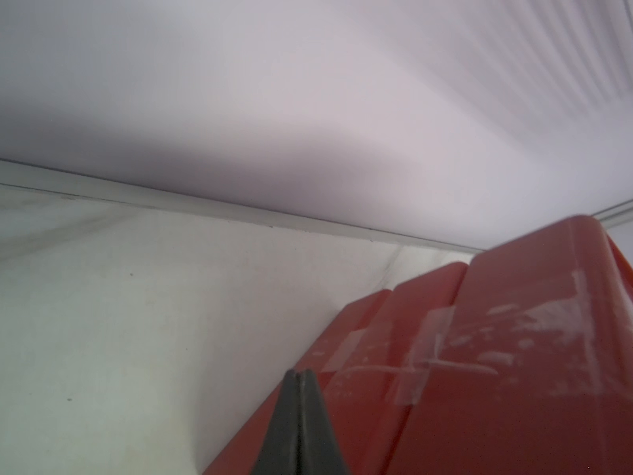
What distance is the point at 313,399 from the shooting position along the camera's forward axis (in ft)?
0.257

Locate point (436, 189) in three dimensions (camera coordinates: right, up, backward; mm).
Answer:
(166, 63, -379)

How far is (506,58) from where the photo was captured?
21.9cm

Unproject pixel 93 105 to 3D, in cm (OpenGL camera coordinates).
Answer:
(-15.5, 8.7, -17.6)

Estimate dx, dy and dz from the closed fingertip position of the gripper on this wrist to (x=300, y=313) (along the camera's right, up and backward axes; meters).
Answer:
(-0.012, -0.027, -0.189)

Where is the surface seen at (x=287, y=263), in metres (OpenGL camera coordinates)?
(-0.034, -0.028, -0.300)

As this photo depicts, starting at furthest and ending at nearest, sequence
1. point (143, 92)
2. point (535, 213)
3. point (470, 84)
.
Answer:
point (535, 213), point (470, 84), point (143, 92)

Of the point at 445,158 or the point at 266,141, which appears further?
the point at 445,158

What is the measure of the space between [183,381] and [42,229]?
0.483 feet

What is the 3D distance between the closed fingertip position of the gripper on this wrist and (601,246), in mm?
131

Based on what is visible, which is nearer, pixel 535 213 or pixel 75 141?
pixel 75 141

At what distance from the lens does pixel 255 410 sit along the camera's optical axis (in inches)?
8.77

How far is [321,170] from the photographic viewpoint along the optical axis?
291mm

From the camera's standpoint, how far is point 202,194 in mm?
282

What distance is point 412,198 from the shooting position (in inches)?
15.33

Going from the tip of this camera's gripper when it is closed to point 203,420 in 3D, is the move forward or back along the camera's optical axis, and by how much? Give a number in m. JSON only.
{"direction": "forward", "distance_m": 0.103}

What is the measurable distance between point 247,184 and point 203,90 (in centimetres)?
10.8

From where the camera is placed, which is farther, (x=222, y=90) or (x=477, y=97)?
(x=477, y=97)

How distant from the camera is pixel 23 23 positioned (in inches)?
5.19

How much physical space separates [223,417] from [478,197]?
44.0 centimetres

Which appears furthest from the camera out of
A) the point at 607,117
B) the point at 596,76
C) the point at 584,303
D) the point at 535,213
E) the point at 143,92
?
the point at 535,213

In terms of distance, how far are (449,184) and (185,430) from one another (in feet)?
1.272

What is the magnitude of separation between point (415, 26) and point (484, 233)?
1.704 ft

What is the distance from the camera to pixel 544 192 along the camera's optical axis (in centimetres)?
46.3

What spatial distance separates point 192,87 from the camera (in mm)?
182

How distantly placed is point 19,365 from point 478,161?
45.5 cm

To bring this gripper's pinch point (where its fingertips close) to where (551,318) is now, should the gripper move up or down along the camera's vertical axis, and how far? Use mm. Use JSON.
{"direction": "up", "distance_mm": 22}
